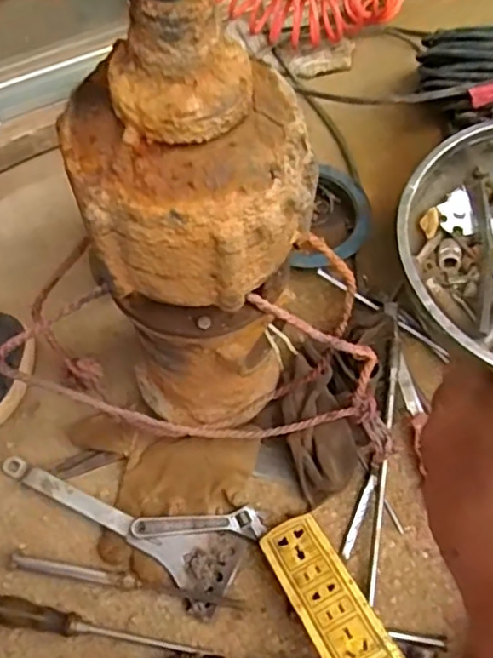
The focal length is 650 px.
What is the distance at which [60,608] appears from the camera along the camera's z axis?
25.49 inches

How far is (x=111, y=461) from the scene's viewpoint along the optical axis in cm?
69.8

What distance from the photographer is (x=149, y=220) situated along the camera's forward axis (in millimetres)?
375

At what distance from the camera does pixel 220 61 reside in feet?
1.153

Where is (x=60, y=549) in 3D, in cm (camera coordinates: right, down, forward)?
(-19.0, 22.6, 67.3)

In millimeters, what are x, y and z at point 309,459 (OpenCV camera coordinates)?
(65, 135, 674)

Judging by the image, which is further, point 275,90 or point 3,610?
point 3,610

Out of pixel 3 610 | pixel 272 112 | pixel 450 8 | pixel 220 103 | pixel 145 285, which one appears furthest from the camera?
pixel 450 8

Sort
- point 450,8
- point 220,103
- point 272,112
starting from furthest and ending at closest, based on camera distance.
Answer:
point 450,8
point 272,112
point 220,103

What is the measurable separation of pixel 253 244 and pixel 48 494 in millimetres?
414

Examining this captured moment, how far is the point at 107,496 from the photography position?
0.693 meters

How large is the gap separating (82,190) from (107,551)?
16.23 inches

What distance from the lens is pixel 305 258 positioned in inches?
30.85

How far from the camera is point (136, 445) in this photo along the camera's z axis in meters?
0.699

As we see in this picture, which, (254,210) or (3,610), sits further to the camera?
(3,610)

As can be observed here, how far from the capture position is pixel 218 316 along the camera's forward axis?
1.641ft

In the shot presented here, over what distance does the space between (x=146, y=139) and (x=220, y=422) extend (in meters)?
0.361

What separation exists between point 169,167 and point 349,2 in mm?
782

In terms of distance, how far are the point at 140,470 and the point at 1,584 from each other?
0.567ft

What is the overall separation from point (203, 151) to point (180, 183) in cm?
2.2

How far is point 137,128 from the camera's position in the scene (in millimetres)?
364

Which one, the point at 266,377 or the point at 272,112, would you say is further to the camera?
the point at 266,377

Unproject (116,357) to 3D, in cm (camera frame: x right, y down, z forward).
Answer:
(-15.2, 3.4, 76.1)
